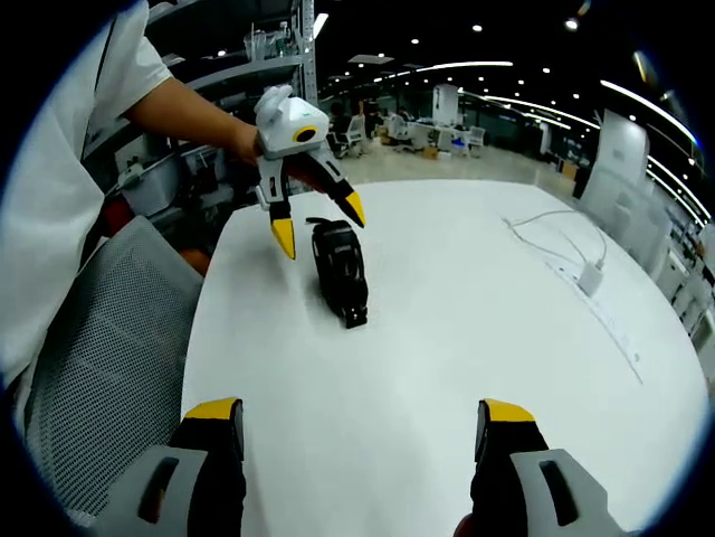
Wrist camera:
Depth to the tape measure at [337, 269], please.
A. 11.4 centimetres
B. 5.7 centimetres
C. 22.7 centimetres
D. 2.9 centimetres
C
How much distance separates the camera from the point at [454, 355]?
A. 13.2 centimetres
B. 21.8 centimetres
B
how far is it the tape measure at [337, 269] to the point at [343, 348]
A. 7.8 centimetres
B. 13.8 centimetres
A
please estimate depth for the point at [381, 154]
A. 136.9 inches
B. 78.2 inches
A
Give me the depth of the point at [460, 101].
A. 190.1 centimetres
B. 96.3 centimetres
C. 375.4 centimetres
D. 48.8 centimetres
C
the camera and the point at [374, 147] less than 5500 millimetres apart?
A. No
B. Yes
B
